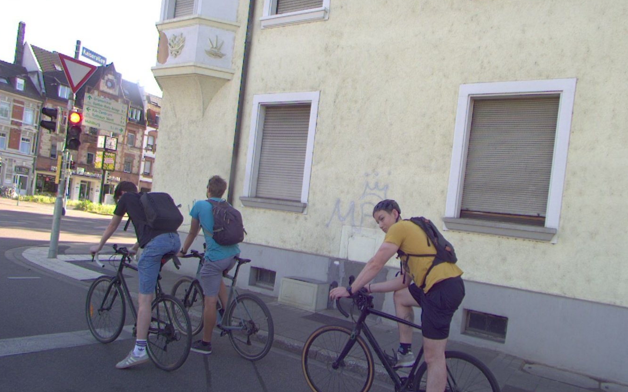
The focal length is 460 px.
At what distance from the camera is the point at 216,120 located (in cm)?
963

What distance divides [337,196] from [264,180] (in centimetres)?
176

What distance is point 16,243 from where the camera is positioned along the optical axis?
1247cm

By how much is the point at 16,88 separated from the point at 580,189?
6225 cm

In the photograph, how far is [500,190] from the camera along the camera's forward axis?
6.53 m

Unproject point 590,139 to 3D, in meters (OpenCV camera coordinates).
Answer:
(3.54, -0.70, 5.84)

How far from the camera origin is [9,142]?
54.1 metres

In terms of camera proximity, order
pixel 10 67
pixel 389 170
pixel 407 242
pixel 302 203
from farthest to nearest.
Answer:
pixel 10 67 → pixel 302 203 → pixel 389 170 → pixel 407 242

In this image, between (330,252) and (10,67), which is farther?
(10,67)

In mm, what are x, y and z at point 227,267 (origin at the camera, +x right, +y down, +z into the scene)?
(-927, 746, 5025)

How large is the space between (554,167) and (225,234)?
14.2 feet

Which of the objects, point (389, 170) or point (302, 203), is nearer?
point (389, 170)

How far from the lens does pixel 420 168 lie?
708cm

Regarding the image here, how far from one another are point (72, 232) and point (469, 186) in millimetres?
15918

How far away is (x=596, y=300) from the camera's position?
559 centimetres

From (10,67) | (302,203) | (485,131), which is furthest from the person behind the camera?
(10,67)

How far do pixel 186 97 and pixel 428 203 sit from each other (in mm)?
5750

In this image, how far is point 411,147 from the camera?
715 centimetres

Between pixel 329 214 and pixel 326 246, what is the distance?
53 centimetres

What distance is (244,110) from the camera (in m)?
9.22

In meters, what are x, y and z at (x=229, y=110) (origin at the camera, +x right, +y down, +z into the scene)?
(-1.67, -1.63, 9.44)

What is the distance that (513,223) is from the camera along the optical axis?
6.39m

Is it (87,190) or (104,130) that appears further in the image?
(87,190)
